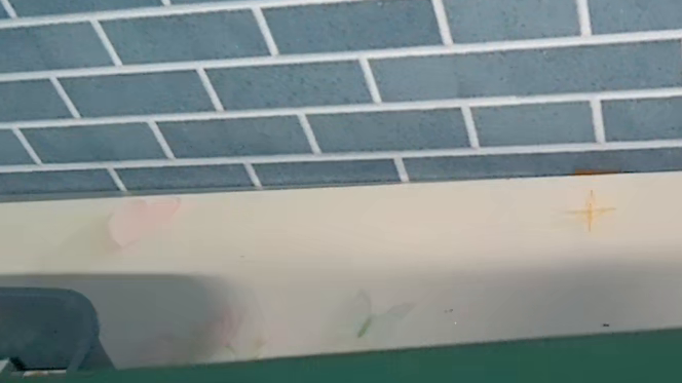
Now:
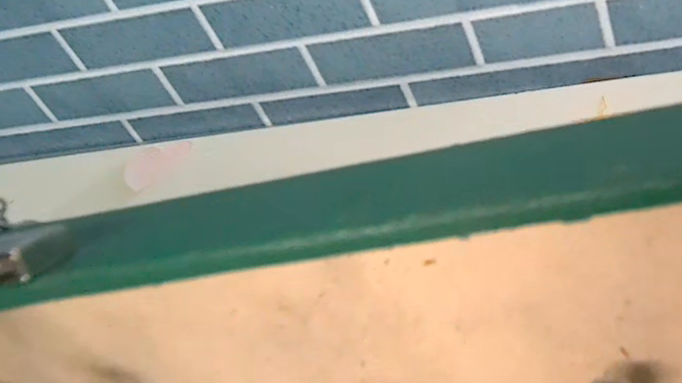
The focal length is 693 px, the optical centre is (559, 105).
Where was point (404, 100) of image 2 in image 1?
[396, 174]
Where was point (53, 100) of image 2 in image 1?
[41, 143]
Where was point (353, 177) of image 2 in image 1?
[442, 351]
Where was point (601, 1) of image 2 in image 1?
[595, 100]
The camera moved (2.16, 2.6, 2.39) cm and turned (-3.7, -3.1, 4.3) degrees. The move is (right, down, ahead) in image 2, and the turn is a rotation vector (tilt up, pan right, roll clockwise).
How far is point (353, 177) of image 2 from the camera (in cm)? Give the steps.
Match in image 1: (442, 351)
Lens distortion: small, but non-square pixels can throw off triangulation
Depth: about 11.4 cm
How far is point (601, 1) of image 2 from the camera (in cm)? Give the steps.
Match in image 1: (595, 100)
Lens distortion: small, but non-square pixels can throw off triangulation
Depth: about 44.1 cm
